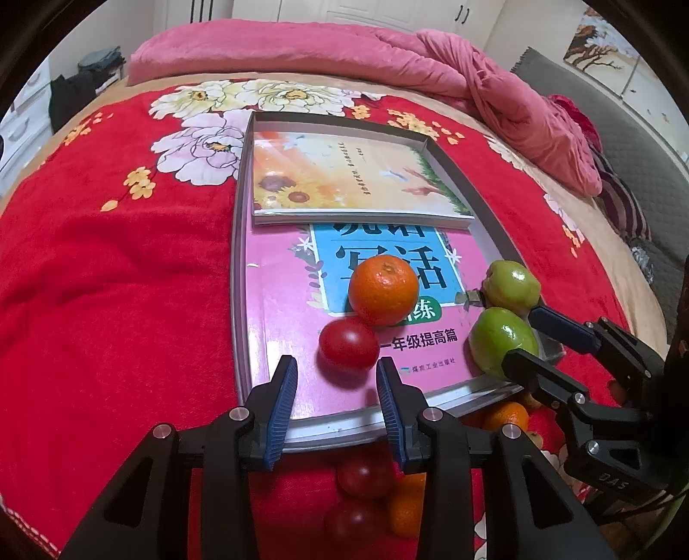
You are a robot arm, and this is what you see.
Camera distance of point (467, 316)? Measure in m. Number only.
0.18
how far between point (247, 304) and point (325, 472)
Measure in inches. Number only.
4
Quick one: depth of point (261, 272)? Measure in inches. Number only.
6
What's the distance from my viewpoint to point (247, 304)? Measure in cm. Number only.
15
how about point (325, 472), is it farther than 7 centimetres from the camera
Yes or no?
Yes.
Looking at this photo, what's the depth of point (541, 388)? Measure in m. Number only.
0.10
